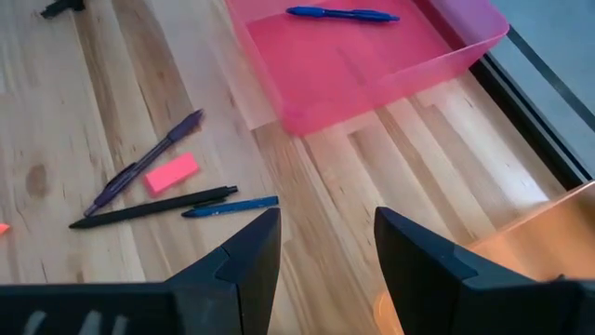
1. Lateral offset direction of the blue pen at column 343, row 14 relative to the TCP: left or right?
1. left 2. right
2. right
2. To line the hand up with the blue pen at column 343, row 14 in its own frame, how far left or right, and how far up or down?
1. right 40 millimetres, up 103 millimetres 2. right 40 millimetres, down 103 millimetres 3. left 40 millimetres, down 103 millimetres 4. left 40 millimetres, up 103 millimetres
1. right 40 millimetres, up 103 millimetres
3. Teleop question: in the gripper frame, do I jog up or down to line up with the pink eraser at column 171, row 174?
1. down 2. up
1. down
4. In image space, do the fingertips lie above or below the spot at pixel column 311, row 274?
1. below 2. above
2. above
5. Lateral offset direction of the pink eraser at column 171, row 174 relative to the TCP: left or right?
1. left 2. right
1. left
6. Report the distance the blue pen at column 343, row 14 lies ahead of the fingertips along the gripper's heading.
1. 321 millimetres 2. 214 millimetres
1. 321 millimetres
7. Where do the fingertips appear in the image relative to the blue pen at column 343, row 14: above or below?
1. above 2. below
2. below
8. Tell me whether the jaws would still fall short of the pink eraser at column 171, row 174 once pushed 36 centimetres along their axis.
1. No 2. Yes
1. No
